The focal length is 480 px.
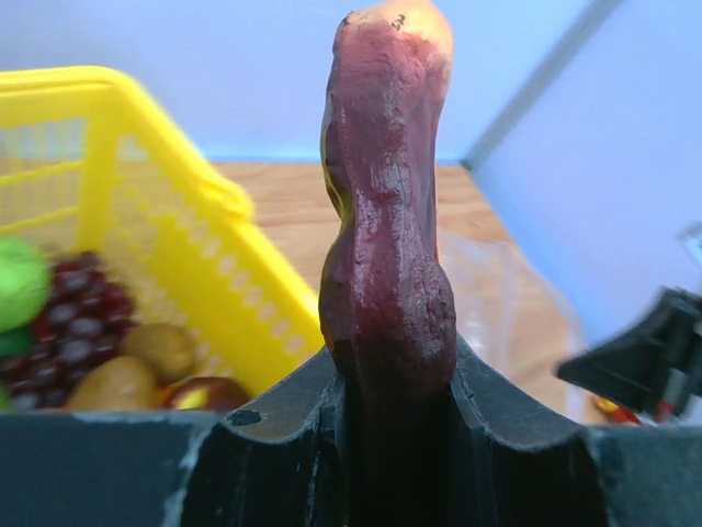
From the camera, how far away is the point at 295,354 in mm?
350

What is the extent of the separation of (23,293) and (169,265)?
0.324ft

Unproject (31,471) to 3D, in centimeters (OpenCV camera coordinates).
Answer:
(-2.1, 1.4, 3.4)

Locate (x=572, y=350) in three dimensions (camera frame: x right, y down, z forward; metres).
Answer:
(0.394, 0.156, 0.804)

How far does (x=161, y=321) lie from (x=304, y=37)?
40.1 cm

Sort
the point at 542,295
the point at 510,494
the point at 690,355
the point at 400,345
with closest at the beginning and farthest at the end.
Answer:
the point at 510,494 < the point at 400,345 < the point at 690,355 < the point at 542,295

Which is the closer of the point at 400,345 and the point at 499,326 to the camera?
the point at 400,345

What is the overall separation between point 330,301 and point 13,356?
398mm

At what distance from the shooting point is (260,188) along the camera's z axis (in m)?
0.714

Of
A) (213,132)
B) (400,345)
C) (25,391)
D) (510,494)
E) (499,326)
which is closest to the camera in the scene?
(510,494)

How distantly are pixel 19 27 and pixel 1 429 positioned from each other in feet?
1.932

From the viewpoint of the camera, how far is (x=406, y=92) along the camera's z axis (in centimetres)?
9.5

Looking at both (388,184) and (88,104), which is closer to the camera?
(388,184)

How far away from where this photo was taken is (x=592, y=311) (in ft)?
2.890

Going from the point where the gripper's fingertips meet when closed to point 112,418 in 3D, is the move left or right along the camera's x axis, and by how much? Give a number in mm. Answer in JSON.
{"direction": "left", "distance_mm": 33}

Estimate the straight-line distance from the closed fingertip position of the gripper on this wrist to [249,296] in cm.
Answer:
22.9

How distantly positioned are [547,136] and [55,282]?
848 mm

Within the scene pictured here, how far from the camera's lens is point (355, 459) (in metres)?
0.095

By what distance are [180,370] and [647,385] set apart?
1.260 feet

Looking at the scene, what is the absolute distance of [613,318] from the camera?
0.851 metres

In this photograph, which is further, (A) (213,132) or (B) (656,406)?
(A) (213,132)

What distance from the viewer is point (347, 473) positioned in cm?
9.3

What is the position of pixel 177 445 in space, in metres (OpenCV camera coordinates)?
(-0.012, 0.013, 0.034)

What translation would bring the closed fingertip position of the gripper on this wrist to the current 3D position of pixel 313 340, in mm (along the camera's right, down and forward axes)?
(-41, 35, 184)

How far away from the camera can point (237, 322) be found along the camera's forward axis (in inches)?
14.89

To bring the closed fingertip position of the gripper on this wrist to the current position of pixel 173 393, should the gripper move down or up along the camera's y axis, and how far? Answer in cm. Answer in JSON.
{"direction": "down", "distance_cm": 7.9}

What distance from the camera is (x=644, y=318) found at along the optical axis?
0.374m
